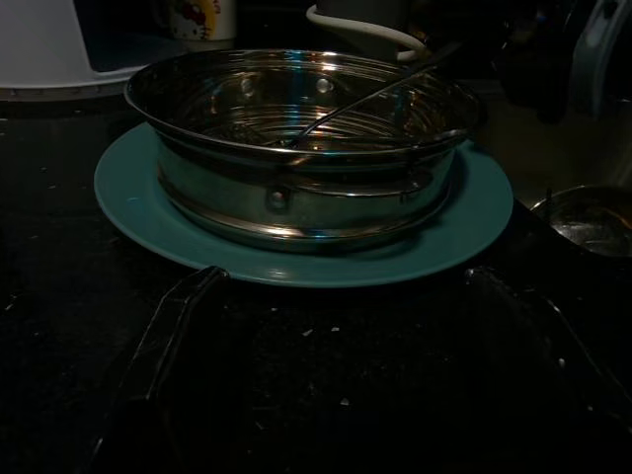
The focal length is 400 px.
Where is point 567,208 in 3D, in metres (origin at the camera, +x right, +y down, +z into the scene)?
(0.339, -0.029, 0.552)

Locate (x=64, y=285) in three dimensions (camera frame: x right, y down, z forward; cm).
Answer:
(-10.1, 2.2, 16.0)

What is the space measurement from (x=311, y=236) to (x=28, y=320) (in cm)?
10.7

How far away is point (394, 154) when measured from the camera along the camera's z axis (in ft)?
0.477

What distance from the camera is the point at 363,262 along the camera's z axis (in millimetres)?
163

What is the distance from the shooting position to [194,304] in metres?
0.081

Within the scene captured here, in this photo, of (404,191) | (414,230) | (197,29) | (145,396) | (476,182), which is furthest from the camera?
(197,29)

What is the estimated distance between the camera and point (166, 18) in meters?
0.469

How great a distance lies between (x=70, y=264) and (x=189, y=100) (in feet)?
0.338

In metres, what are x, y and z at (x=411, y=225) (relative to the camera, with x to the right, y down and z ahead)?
(0.039, -0.002, 0.174)

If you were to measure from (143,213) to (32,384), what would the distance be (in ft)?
0.261

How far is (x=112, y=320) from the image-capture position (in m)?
0.147

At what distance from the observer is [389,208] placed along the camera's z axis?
0.540 ft

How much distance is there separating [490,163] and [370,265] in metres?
0.123

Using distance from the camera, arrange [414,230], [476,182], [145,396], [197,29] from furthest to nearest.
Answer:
1. [197,29]
2. [476,182]
3. [414,230]
4. [145,396]

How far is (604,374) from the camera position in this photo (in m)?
0.067

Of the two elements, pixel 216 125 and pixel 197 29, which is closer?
pixel 216 125

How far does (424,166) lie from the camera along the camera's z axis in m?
0.156

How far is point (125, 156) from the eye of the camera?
21.5 cm

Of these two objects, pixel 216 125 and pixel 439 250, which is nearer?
pixel 439 250

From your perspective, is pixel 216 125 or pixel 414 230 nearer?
pixel 414 230

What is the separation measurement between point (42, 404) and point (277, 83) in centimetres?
19.5

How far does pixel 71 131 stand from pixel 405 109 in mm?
235
